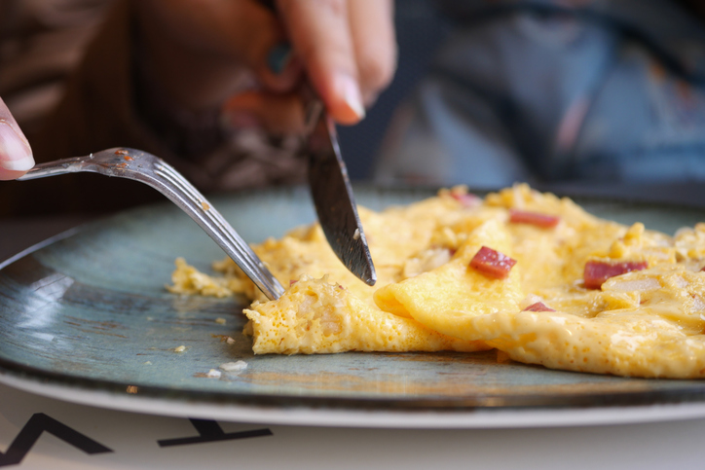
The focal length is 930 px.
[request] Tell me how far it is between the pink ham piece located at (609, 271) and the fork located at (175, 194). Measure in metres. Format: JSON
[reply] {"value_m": 0.14}
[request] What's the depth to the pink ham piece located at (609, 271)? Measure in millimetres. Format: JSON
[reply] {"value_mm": 292}
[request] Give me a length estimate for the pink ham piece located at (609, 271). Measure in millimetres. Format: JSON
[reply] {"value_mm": 21}
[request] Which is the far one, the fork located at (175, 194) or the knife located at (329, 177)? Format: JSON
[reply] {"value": "knife"}
